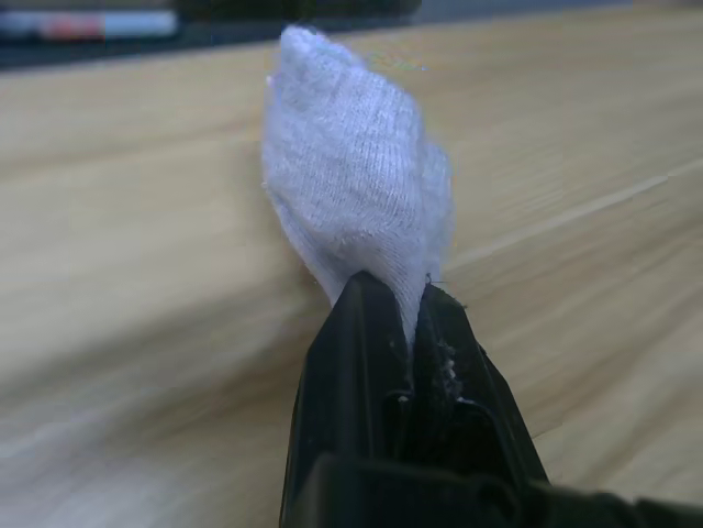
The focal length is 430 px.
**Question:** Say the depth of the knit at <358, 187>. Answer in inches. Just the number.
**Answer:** 3.4

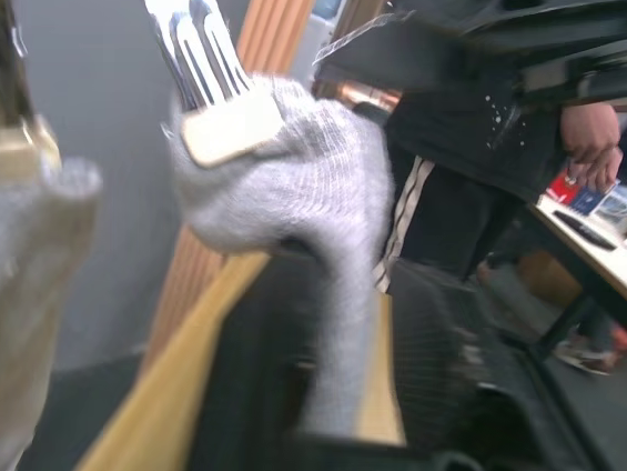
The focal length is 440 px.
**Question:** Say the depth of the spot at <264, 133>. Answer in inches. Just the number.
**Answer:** 4.2

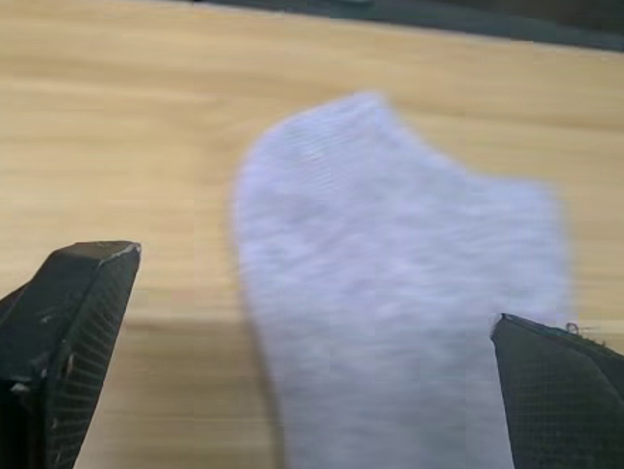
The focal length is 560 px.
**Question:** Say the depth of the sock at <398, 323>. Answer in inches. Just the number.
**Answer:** 5.6

